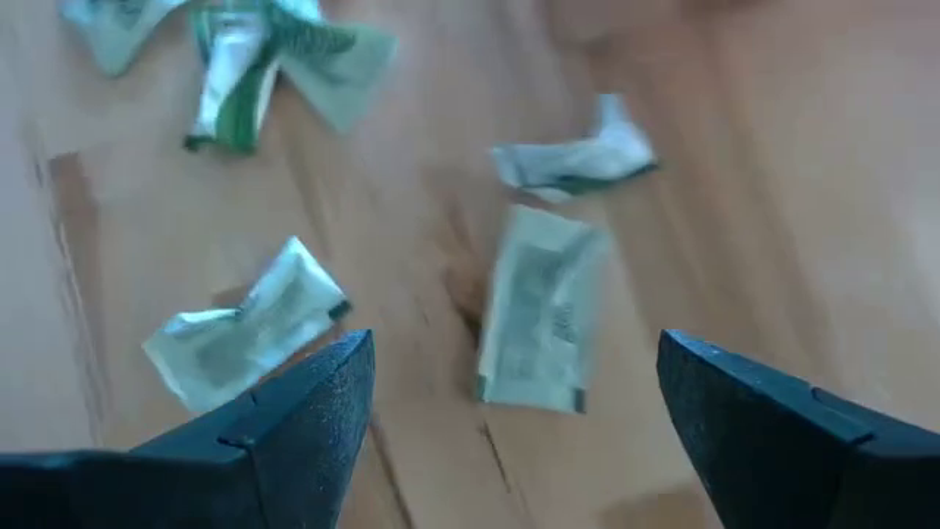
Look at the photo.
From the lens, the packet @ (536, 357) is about 147 millimeters away.
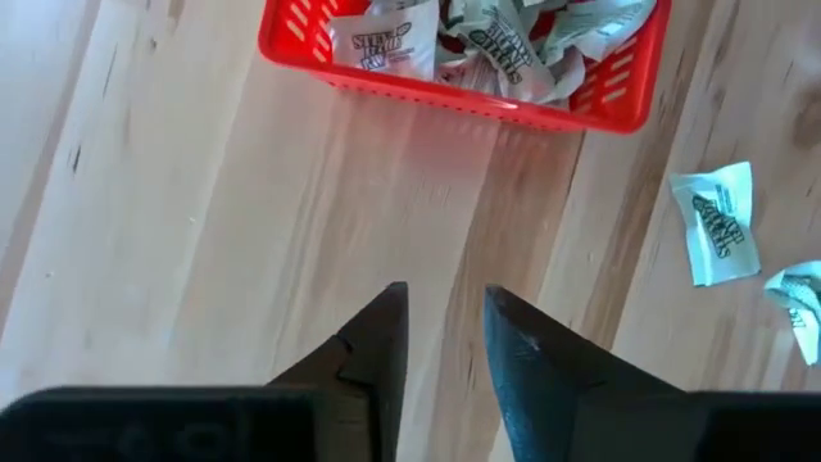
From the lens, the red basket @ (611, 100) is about 176 millimeters away.
